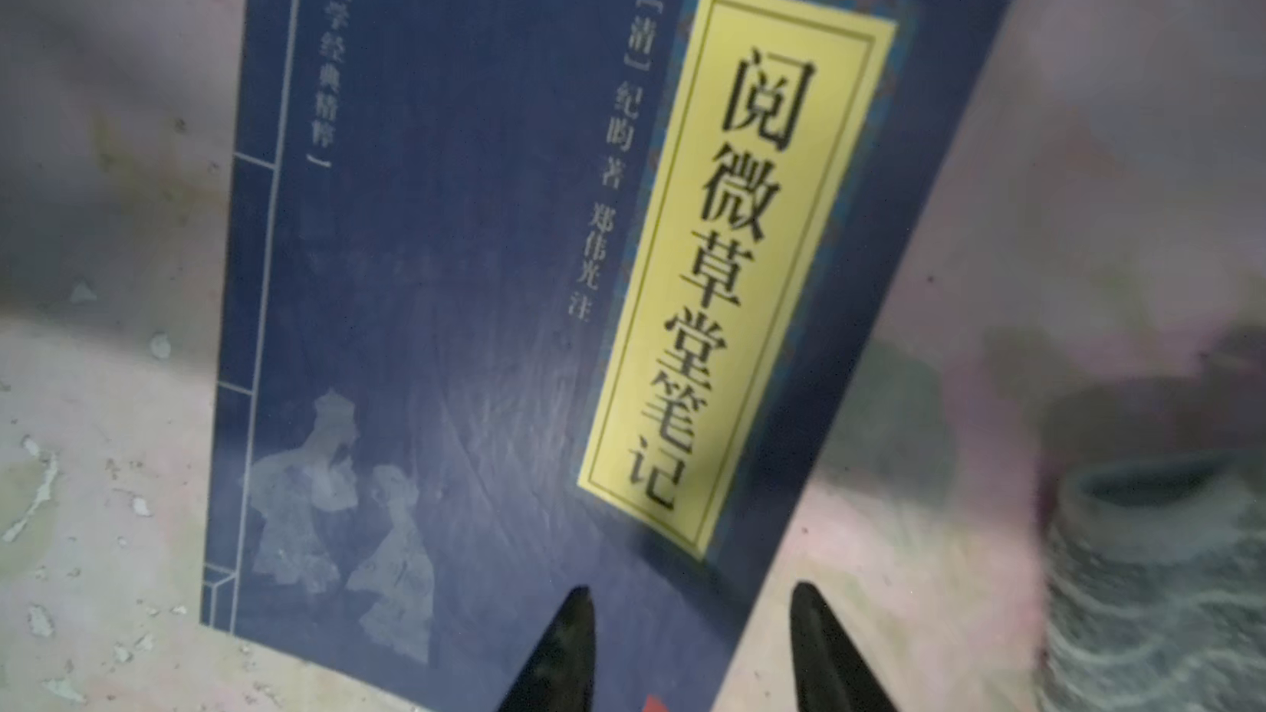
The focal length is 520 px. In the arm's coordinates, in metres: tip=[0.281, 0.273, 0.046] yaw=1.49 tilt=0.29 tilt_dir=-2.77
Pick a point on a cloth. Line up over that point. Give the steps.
Cloth: at (1213, 592)
Where the gripper would land: (709, 504)
Offset right in the picture ≈ 0.109 m
Offset up in the picture ≈ -0.009 m
Picture right, in the arm's axes = (cos(yaw), sin(yaw)) = (cos(1.49), sin(1.49)) = (0.081, 0.997)
Picture up, in the arm's axes = (-sin(yaw), cos(yaw)) = (-0.997, 0.081)
Move = offset right × picture right + offset up × picture up = 0.109 × (0.081, 0.997) + (-0.009) × (-0.997, 0.081) = (0.018, 0.108) m
Goal = tip + move = (0.281, 0.273) + (0.018, 0.108) = (0.299, 0.381) m
Length of the move = √(0.018² + 0.108²) = 0.109 m
Lined up before moving (within 0.02 m)? 0.109 ≥ 0.02, so no
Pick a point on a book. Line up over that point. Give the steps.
Book: at (455, 192)
Where the gripper would land: (709, 504)
Offset right in the picture ≈ -0.055 m
Offset up in the picture ≈ 0.068 m
Picture right, in the arm's axes = (cos(yaw), sin(yaw)) = (cos(1.49), sin(1.49)) = (0.081, 0.997)
Picture up, in the arm's axes = (-sin(yaw), cos(yaw)) = (-0.997, 0.081)
Move = offset right × picture right + offset up × picture up = -0.055 × (0.081, 0.997) + 0.068 × (-0.997, 0.081) = (-0.072, -0.049) m
Goal = tip + move = (0.281, 0.273) + (-0.072, -0.049) = (0.209, 0.224) m
Length of the move = √((-0.072)² + (-0.049)²) = 0.087 m
Lined up before moving (within 0.02 m)? 0.087 ≥ 0.02, so no
